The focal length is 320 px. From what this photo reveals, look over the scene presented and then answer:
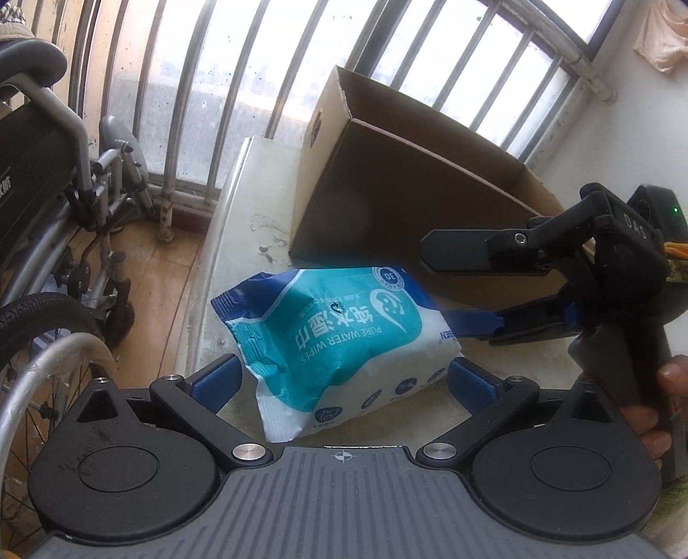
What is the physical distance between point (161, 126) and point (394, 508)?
0.85m

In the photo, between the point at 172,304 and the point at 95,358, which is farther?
the point at 172,304

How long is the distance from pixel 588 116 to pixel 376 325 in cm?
98.1

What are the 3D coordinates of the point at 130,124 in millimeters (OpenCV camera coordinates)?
(-538, -399, 593)

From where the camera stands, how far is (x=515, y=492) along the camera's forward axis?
0.04 meters

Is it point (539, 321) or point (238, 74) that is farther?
point (238, 74)

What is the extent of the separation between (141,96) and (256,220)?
0.64 m

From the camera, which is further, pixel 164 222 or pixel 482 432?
pixel 164 222

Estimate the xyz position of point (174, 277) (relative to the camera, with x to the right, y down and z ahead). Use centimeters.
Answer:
(-46.8, -2.2, 78.2)

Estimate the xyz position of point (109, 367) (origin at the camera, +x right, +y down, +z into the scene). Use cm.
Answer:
(-35.1, 12.0, 36.9)

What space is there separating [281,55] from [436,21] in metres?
0.35

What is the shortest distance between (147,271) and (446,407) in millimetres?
830

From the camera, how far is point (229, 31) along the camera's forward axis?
0.50 metres

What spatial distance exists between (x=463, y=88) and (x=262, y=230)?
682 mm

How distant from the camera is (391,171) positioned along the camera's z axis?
0.18 metres

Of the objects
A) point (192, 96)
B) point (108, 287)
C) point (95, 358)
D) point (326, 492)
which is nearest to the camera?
point (326, 492)

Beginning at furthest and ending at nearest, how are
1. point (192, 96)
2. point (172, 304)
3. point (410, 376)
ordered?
point (172, 304) > point (192, 96) > point (410, 376)

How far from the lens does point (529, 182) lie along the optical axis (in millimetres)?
457

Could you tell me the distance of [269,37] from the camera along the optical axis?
0.53 m

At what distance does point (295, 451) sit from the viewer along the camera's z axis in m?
0.06

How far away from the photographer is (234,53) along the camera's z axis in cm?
54.0

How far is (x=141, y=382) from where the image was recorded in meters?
0.58

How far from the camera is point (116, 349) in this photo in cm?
58.1
